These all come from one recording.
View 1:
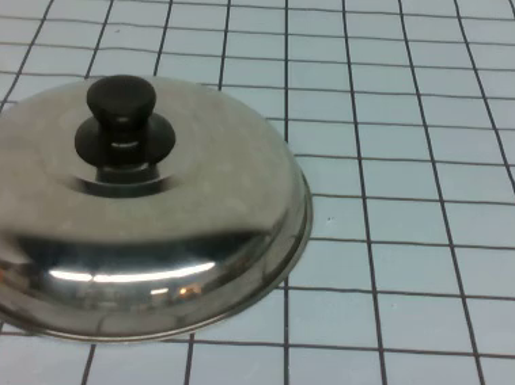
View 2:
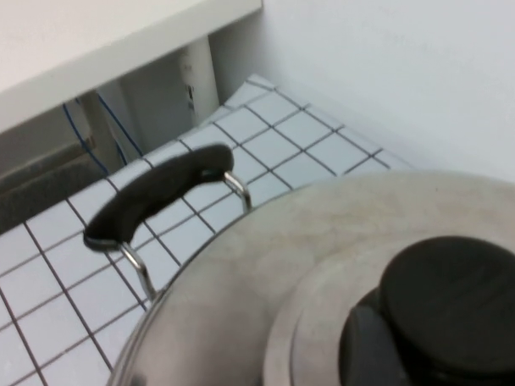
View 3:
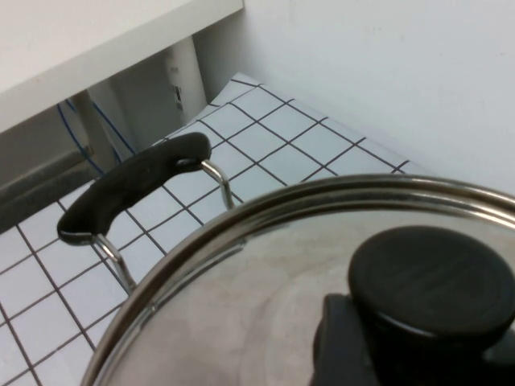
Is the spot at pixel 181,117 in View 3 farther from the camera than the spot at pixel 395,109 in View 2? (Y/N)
Y
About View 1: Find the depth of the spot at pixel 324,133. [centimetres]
54.5
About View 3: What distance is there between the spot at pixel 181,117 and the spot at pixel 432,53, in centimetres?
35.7
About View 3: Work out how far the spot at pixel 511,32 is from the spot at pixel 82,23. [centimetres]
38.6
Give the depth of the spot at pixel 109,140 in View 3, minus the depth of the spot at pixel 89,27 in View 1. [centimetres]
49.3
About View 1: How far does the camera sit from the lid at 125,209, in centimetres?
42.4
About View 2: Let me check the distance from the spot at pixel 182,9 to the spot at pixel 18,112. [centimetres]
18.8
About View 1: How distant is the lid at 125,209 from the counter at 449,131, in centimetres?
24.8
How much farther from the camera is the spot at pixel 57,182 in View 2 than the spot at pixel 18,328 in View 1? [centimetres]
109.0
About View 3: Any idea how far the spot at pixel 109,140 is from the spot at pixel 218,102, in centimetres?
67.1
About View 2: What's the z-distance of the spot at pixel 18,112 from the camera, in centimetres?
45.1
